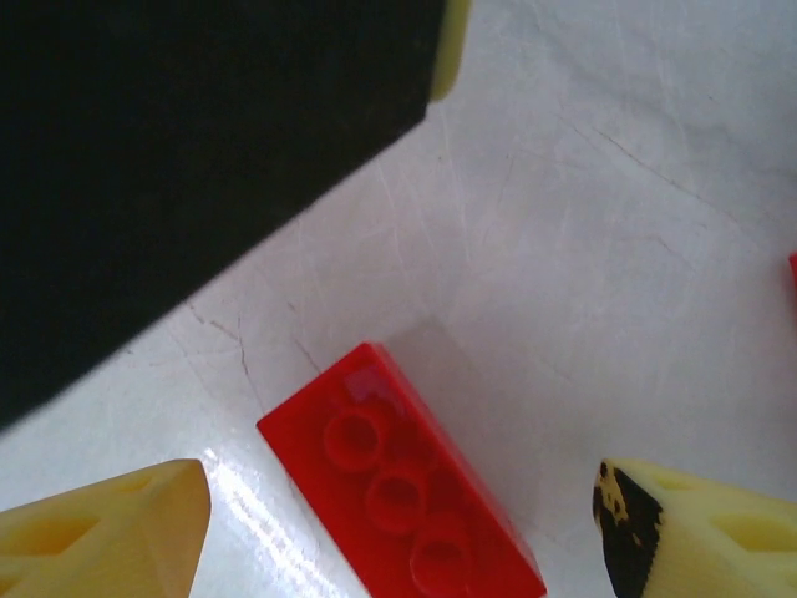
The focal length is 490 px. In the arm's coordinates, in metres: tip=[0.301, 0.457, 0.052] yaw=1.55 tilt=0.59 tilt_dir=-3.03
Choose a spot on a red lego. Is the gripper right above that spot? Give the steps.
Red lego: pixel (411, 516)
Spot straight below the gripper: (405, 473)
Offset right in the image ≈ 0.001 m
Offset up in the image ≈ -0.009 m
Image right, in the arm's axes = (cos(yaw), sin(yaw)) = (cos(1.55), sin(1.55)) = (0.021, 1.000)
Image up, in the arm's axes = (-sin(yaw), cos(yaw)) = (-1.000, 0.021)
Move = offset right * image right + offset up * image up = 0.001 * (0.021, 1.000) + (-0.009) * (-1.000, 0.021) = (0.009, 0.001) m
Goal = tip + move = (0.301, 0.457) + (0.009, 0.001) = (0.310, 0.458) m
Distance to move = sqrt(0.009^2 + 0.001^2) = 0.009 m
Lined up (within 0.02 m)? 0.009 < 0.02, so yes
